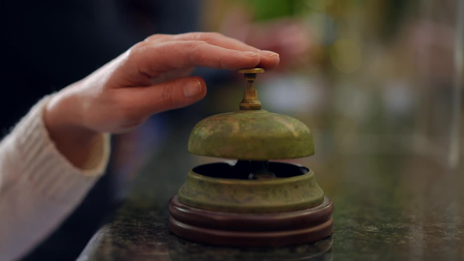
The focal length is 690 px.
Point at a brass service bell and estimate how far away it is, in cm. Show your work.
Location: (250, 181)
Endpoints: (246, 69), (253, 245)
Size in the image = sqrt((253 - 246)**2 + (245 - 69)**2) = 176 px
True size ~ 10.9 cm
Depth = focal length * true size / size in the image = 690 * 10.9 / 176 = 42.7 cm
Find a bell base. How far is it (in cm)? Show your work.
Location: (250, 226)
Endpoints: (168, 224), (332, 227)
Size in the image = sqrt((332 - 168)**2 + (227 - 224)**2) = 164 px
True size ~ 10.1 cm
Depth = focal length * true size / size in the image = 690 * 10.1 / 164 = 42.5 cm
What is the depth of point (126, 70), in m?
0.504
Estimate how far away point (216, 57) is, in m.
0.466
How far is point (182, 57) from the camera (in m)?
0.483
